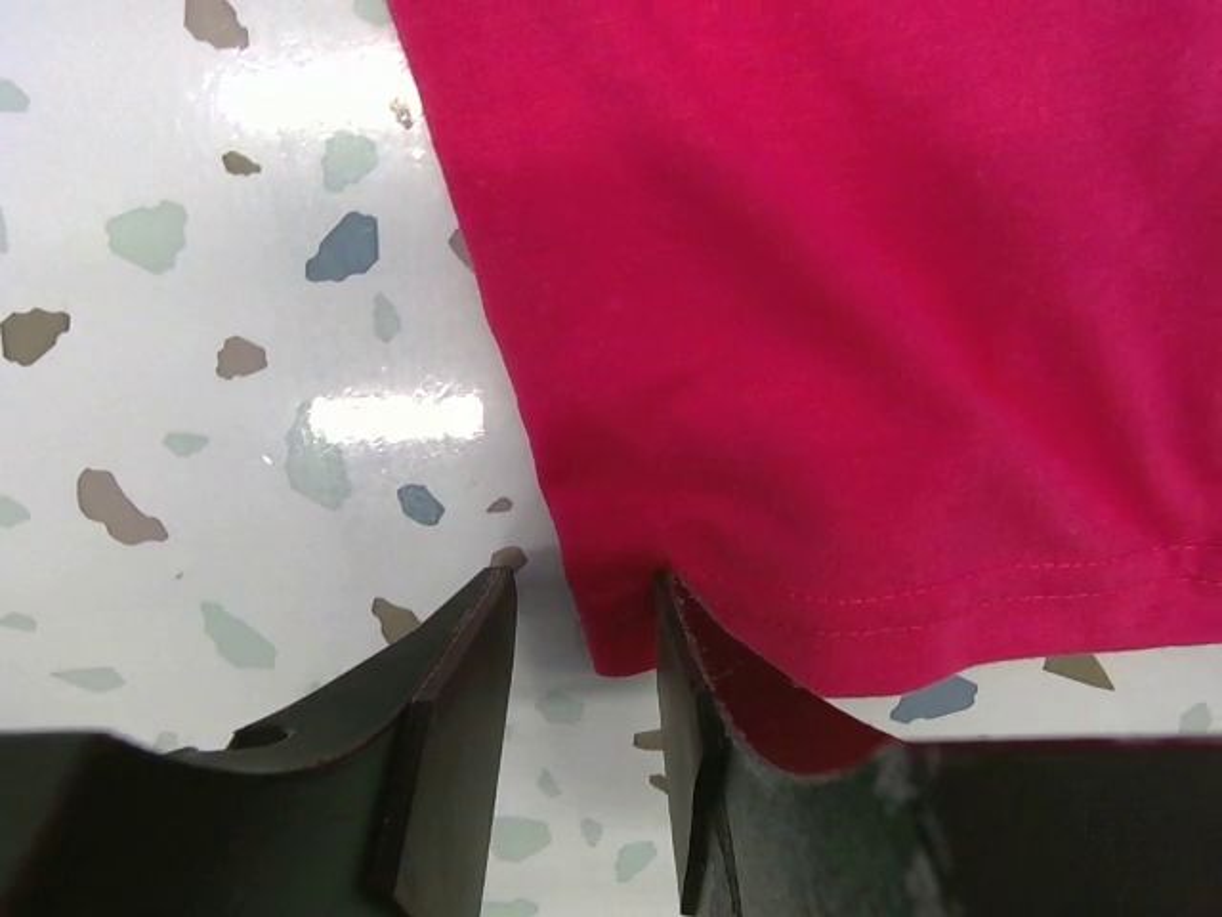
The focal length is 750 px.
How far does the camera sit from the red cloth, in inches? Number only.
5.1

